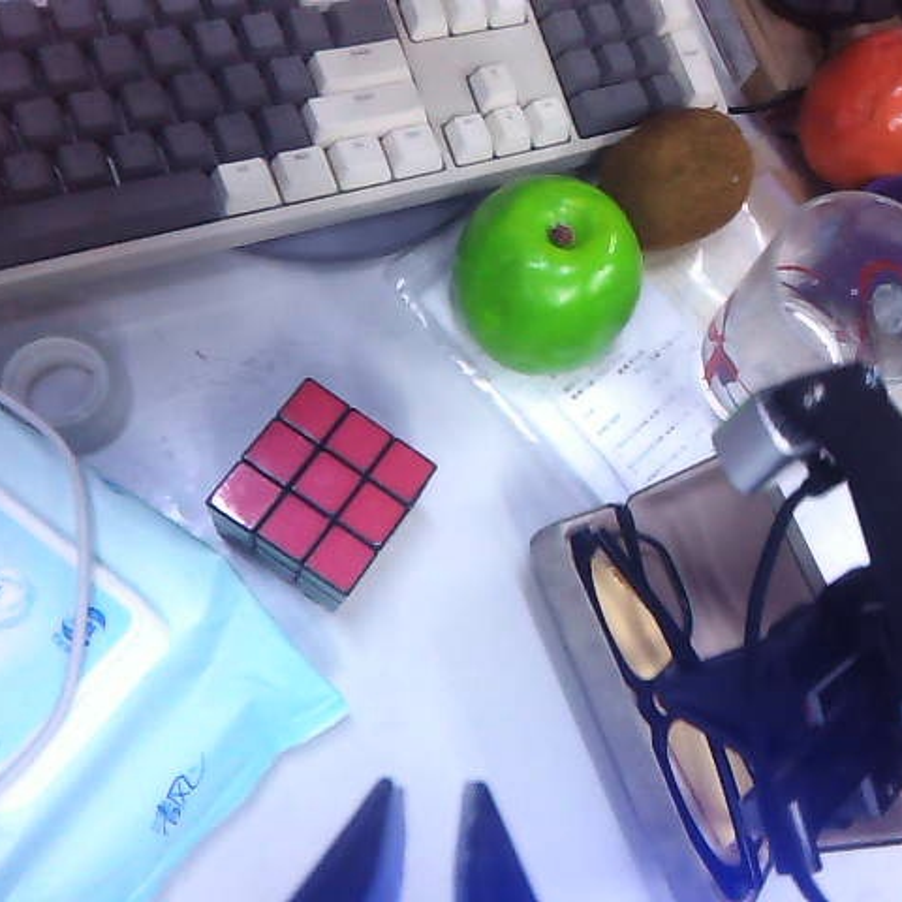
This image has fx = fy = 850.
Find the true width of the green apple. A rough figure will do. Tell me briefly.
8 cm wide.
What's the spatial distance between the keyboard @ (83, 139) and the kiwi @ (677, 173)? A rough figure will do. Tell me briefly.
24 cm
